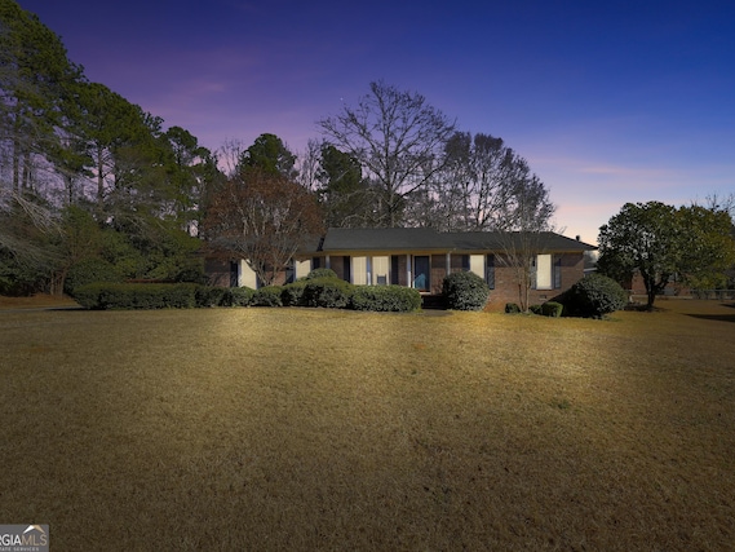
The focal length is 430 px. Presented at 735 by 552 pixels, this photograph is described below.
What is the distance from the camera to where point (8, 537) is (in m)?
3.20

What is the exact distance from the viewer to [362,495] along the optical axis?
3.61 meters

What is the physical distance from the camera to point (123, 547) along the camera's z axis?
3004 mm

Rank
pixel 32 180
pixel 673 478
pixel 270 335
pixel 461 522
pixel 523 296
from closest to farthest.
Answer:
pixel 461 522 < pixel 673 478 < pixel 270 335 < pixel 32 180 < pixel 523 296

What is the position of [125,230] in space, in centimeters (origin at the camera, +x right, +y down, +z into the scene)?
(-1516, -285, 2753)

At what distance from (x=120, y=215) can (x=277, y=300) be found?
16.0 m

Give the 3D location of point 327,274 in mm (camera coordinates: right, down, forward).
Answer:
(-1897, -71, 20611)

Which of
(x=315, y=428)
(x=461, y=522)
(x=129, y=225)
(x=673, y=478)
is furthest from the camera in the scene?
(x=129, y=225)

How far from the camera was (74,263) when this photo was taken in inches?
914

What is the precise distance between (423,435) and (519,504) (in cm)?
142

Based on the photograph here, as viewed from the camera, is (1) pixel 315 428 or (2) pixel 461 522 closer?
(2) pixel 461 522

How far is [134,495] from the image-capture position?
3.58 meters

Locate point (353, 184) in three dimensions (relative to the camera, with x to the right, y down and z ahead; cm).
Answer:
(-123, -812, 3811)

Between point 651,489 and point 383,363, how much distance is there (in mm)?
4389

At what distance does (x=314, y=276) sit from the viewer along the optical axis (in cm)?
2052

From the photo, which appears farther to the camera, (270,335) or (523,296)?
(523,296)

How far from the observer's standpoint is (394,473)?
3958 millimetres

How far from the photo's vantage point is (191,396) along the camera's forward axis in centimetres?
583

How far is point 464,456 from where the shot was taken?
4.25m

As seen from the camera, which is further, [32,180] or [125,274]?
[125,274]

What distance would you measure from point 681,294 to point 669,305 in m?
12.7

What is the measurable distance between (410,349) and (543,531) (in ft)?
17.7

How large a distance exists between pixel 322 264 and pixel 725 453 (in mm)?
20721
